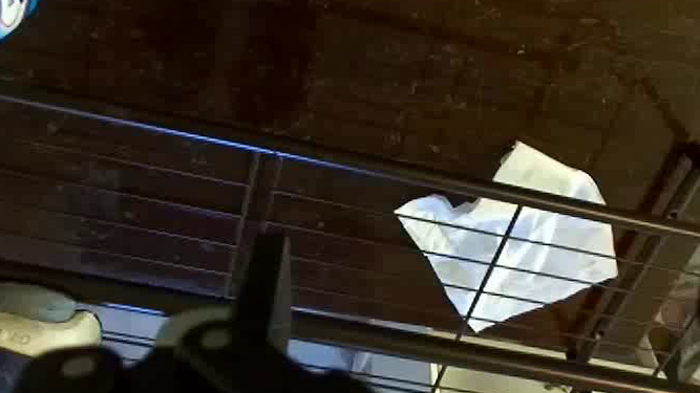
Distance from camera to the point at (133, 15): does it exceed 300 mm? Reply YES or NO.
YES
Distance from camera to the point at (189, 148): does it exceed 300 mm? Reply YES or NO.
YES
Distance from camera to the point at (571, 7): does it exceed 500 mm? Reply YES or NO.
YES
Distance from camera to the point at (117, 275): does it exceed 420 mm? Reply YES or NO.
YES
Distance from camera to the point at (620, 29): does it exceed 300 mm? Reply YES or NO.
YES
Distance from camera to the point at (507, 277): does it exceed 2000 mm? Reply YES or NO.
NO
